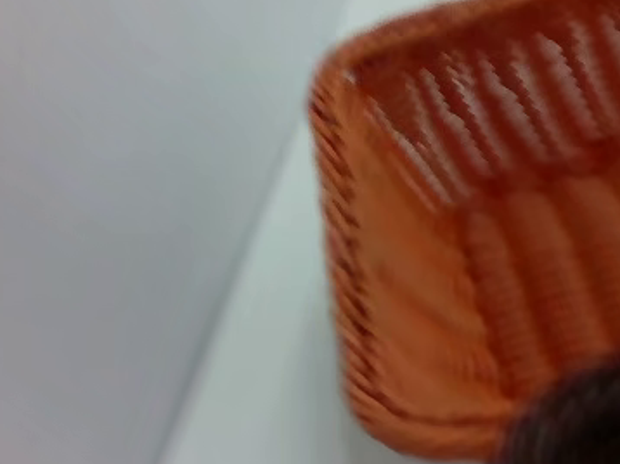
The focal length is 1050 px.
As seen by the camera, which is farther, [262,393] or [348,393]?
[262,393]

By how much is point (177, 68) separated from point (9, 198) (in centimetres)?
12.7

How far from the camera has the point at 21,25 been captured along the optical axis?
0.418 meters

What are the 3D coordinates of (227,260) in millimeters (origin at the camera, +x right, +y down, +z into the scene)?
(-42, 15, 538)

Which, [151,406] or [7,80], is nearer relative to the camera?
[7,80]

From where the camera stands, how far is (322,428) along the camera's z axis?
43.9 cm

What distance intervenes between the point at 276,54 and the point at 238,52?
3.8cm

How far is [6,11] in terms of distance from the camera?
41.0 cm

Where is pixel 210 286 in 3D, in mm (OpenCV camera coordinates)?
(-50, 27, 525)

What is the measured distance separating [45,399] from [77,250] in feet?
0.206

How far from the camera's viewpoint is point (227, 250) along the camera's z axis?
540mm

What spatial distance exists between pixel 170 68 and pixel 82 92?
0.063 metres

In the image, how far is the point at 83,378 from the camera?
444mm

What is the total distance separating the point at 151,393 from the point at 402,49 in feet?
0.637

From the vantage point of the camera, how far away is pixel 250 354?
0.485 metres

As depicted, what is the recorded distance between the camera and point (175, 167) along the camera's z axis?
50.6 cm

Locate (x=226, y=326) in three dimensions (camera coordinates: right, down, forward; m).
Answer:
(-0.040, 0.045, 0.504)

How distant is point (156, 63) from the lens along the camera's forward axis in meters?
0.491

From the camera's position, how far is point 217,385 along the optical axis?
1.577 ft

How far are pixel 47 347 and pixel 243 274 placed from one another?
0.126 m
